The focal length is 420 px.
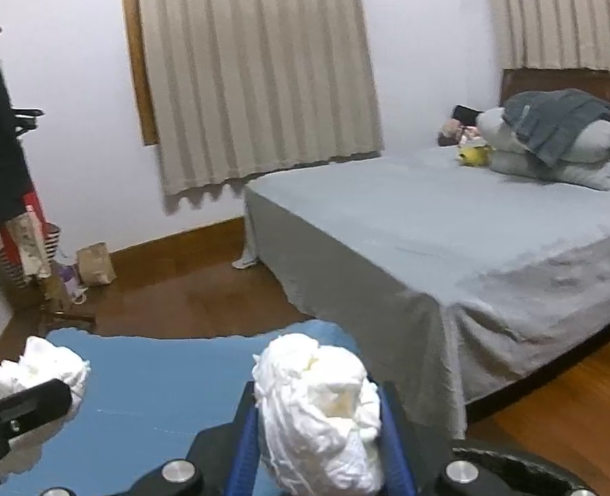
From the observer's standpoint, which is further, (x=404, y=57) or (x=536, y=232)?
(x=404, y=57)

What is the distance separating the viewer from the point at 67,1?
1973mm

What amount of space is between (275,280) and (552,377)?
1405 mm

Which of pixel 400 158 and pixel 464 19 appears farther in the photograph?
pixel 464 19

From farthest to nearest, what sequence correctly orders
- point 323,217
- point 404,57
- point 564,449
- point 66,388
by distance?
point 404,57
point 323,217
point 564,449
point 66,388

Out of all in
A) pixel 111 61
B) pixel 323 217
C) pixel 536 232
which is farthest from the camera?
pixel 111 61

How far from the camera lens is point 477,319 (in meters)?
0.82

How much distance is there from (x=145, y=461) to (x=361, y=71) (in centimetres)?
284.7

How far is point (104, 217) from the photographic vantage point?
2.49m

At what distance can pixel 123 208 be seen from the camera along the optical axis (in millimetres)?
2523

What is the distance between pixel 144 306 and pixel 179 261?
1.958 feet

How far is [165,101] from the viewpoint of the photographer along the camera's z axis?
2.37 m

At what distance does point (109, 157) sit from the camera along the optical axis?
239.8 centimetres

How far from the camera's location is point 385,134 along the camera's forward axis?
3015mm

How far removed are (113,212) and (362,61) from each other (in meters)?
1.98

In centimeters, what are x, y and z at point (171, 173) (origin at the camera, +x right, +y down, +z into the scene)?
(-84.5, -48.5, 250.8)

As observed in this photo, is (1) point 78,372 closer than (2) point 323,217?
Yes

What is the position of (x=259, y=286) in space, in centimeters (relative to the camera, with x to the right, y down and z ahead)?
(-22.9, 19.5, 208.5)

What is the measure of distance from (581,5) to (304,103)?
1.99 m

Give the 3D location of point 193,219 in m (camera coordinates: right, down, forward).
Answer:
(-0.745, -0.197, 2.707)

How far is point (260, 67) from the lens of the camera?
2.52m

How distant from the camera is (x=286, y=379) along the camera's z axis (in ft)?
0.35

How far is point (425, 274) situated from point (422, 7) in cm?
281.5
